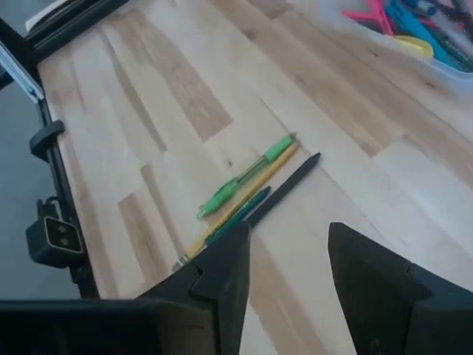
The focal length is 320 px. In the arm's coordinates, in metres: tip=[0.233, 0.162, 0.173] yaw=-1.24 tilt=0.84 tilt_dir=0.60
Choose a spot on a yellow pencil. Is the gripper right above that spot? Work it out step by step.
Yellow pencil: at (289, 152)
Where the gripper would land: (335, 293)
Offset right in the picture ≈ -0.037 m
Offset up in the picture ≈ 0.148 m
Picture right, in the arm's axes = (cos(yaw), sin(yaw)) = (cos(-1.24), sin(-1.24)) = (0.325, -0.946)
Picture up, in the arm's axes = (-sin(yaw), cos(yaw)) = (0.946, 0.325)
Move = offset right * picture right + offset up * picture up = -0.037 * (0.325, -0.946) + 0.148 * (0.946, 0.325) = (0.128, 0.083) m
Target = tip + move = (0.233, 0.162) + (0.128, 0.083) = (0.361, 0.245) m
Length of the move = sqrt(0.128^2 + 0.083^2) = 0.153 m
Lined up (within 0.02 m)? 0.153 >= 0.02, so no
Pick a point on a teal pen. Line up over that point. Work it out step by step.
Teal pen: at (255, 200)
Where the gripper would land: (335, 293)
Offset right in the picture ≈ -0.073 m
Offset up in the picture ≈ 0.094 m
Picture right, in the arm's axes = (cos(yaw), sin(yaw)) = (cos(-1.24), sin(-1.24)) = (0.325, -0.946)
Picture up, in the arm's axes = (-sin(yaw), cos(yaw)) = (0.946, 0.325)
Move = offset right * picture right + offset up * picture up = -0.073 * (0.325, -0.946) + 0.094 * (0.946, 0.325) = (0.065, 0.100) m
Target = tip + move = (0.233, 0.162) + (0.065, 0.100) = (0.298, 0.262) m
Length of the move = sqrt(0.065^2 + 0.100^2) = 0.119 m
Already lined up (within 0.02 m)? 0.119 >= 0.02, so no
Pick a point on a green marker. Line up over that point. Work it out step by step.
Green marker: at (225, 192)
Where the gripper would land: (335, 293)
Offset right in the picture ≈ -0.108 m
Offset up in the picture ≈ 0.106 m
Picture right, in the arm's axes = (cos(yaw), sin(yaw)) = (cos(-1.24), sin(-1.24)) = (0.325, -0.946)
Picture up, in the arm's axes = (-sin(yaw), cos(yaw)) = (0.946, 0.325)
Move = offset right * picture right + offset up * picture up = -0.108 * (0.325, -0.946) + 0.106 * (0.946, 0.325) = (0.065, 0.137) m
Target = tip + move = (0.233, 0.162) + (0.065, 0.137) = (0.298, 0.299) m
Length of the move = sqrt(0.065^2 + 0.137^2) = 0.152 m
Already lined up (within 0.02 m)? 0.152 >= 0.02, so no
